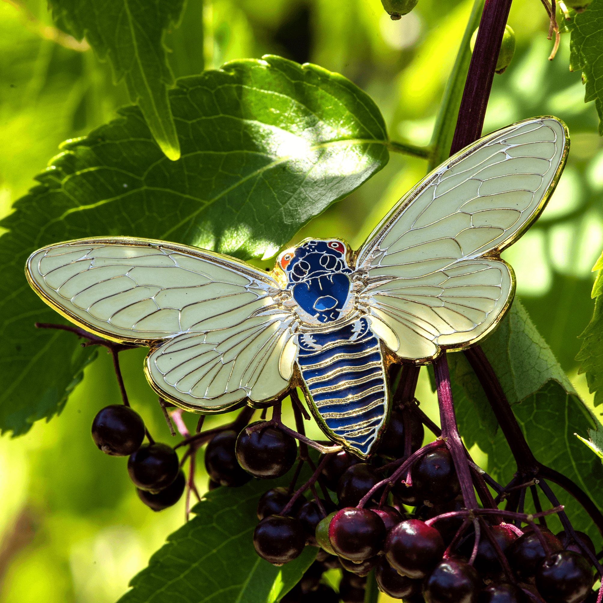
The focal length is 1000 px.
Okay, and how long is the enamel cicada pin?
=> 5.0 centimetres.
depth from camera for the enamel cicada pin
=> 10.2 centimetres.
